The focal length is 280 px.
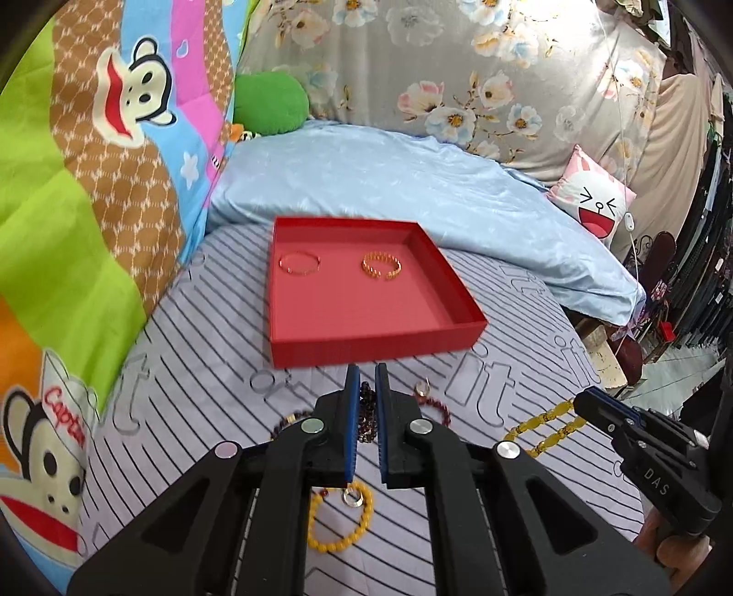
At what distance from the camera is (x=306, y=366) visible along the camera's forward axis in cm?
27.8

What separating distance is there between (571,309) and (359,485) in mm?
668

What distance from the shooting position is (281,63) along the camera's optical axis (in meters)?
0.804

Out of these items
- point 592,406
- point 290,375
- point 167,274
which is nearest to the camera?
point 592,406

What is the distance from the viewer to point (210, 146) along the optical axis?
417 mm

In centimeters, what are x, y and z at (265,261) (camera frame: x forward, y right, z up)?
(39.8, -15.0, 5.4)

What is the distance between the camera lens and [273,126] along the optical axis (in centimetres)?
81.9

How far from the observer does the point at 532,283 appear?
50.4cm

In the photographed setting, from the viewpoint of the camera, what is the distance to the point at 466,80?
834 mm

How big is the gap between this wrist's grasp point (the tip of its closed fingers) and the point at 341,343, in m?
0.134

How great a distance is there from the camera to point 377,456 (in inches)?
8.95

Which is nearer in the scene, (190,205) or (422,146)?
(190,205)

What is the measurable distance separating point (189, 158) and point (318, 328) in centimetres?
34.7

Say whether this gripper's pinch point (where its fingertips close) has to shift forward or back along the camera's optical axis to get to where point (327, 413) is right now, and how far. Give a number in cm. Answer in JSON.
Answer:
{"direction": "back", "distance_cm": 4.3}

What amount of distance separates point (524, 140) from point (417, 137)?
511 millimetres

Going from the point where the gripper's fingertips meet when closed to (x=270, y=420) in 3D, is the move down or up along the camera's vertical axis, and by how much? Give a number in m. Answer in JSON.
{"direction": "down", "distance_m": 0.078}

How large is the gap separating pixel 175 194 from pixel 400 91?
995 mm

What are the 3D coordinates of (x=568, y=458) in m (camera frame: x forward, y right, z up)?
(0.232, 0.242, -0.193)

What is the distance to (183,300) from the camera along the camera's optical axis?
0.308m

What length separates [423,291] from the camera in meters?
0.408

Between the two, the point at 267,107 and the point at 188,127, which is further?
the point at 267,107

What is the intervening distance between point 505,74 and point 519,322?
108.5 cm

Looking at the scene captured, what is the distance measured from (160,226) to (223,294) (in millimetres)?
131

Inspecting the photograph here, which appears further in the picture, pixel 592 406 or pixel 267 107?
pixel 267 107

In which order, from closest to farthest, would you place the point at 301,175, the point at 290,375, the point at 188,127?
1. the point at 290,375
2. the point at 188,127
3. the point at 301,175

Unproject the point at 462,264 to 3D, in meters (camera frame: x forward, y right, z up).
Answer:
(0.485, 0.173, 0.061)

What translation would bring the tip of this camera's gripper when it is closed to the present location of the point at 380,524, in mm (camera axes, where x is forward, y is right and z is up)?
(49, 12, -154)
